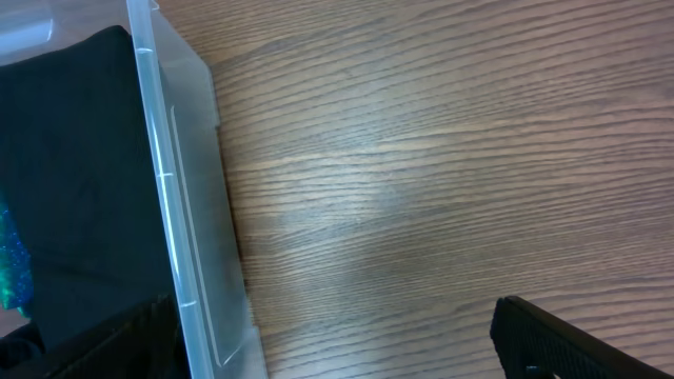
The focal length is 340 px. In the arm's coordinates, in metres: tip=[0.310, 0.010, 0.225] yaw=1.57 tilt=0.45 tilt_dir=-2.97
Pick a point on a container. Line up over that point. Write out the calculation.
Container: at (45, 25)
Spot straight below the gripper: (354, 228)
Gap right in the picture ≈ -0.234 m
Gap up in the picture ≈ 0.160 m
Picture right, in the arm's axes = (cos(yaw), sin(yaw)) = (cos(1.57), sin(1.57)) = (0.001, 1.000)
Picture up, in the arm's axes = (-sin(yaw), cos(yaw)) = (-1.000, 0.001)
Move = gap right × picture right + gap up × picture up = -0.234 × (0.001, 1.000) + 0.160 × (-1.000, 0.001) = (-0.160, -0.234) m
New position = tip + move = (0.310, 0.010) + (-0.160, -0.234) = (0.150, -0.224) m
Distance to move = √((-0.160)² + (-0.234)²) = 0.283 m
Lined up to begin with (within 0.02 m)? 0.283 ≥ 0.02, so no
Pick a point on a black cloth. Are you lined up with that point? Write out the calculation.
Black cloth: at (78, 185)
Spot straight below the gripper: (354, 228)
Gap right in the picture ≈ -0.245 m
Gap up in the picture ≈ 0.038 m
Picture right, in the arm's axes = (cos(yaw), sin(yaw)) = (cos(1.57), sin(1.57)) = (0.001, 1.000)
Picture up, in the arm's axes = (-sin(yaw), cos(yaw)) = (-1.000, 0.001)
Move = gap right × picture right + gap up × picture up = -0.245 × (0.001, 1.000) + 0.038 × (-1.000, 0.001) = (-0.038, -0.245) m
New position = tip + move = (0.310, 0.010) + (-0.038, -0.245) = (0.272, -0.235) m
Distance to move = √((-0.038)² + (-0.245)²) = 0.248 m
Lined up (within 0.02 m)? 0.248 ≥ 0.02, so no
